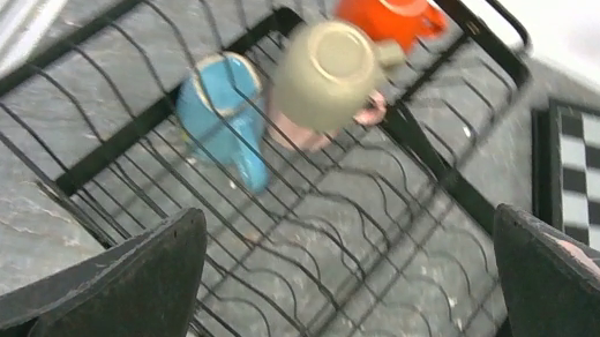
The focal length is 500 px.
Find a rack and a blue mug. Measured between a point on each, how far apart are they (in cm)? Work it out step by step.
Rack: pixel (351, 315), depth ≈ 48.8 cm
Blue mug: pixel (215, 96), depth ≈ 39.6 cm
Offset across the image ≈ 23.0 cm
Depth offset = 48.8 - 39.6 = 9.2 cm
Straight-line distance = sqrt(offset across the image^2 + depth offset^2) = sqrt(23.0^2 + 9.2^2) = 24.8 cm
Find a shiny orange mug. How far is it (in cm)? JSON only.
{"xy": [384, 5], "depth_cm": 31.8}
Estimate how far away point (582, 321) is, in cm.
9.2
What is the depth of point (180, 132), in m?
0.498
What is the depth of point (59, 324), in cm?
7.5
